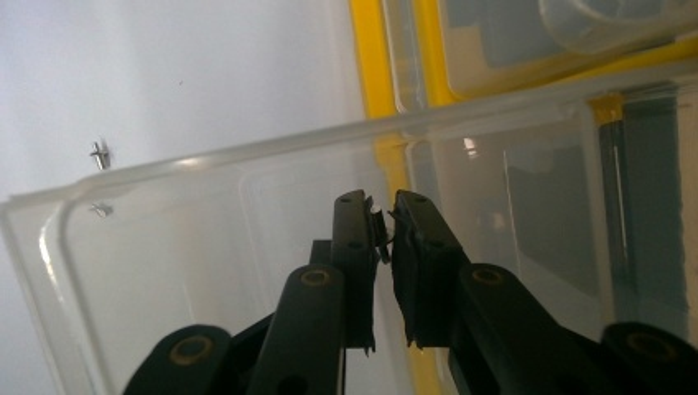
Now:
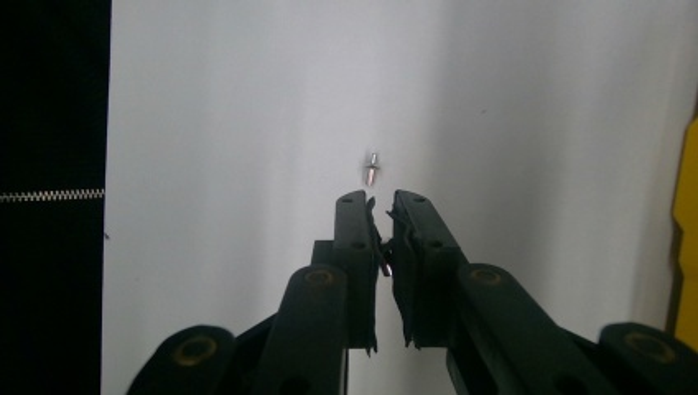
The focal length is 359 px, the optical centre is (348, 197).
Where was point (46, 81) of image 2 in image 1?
out of view
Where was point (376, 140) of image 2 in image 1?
[100, 130]
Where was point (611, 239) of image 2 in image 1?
[326, 159]
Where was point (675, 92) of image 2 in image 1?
[338, 26]
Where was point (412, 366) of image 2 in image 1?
[196, 305]
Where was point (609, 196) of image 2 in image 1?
[312, 124]
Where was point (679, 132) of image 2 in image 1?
[352, 57]
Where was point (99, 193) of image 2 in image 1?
out of view
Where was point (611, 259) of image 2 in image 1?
[331, 175]
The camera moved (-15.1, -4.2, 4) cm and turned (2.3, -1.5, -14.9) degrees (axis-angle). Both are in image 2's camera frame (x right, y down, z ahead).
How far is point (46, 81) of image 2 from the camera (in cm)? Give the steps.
Same point in image 1: out of view, so can't triangulate
Depth ≈ 19.2 cm
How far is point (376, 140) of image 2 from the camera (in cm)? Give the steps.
Same point in image 1: (100, 130)
Lens distortion: small
Corrected for the turn = (100, 130) rotated by (-2.3, 1.5, 14.9) degrees = (139, 87)
Disparity in x = 139 − 376 = -237 px
Pixels from centre = 139 − 348 = -209 px
Depth = (focal length × move right − pixels from centre × move ahead) / disparity = (359 × (-15.1) − (-209) × 4) / (-237) = (-5420.9 − (-836)) / (-237) = -4584.9 / (-237) = 19.3 cm
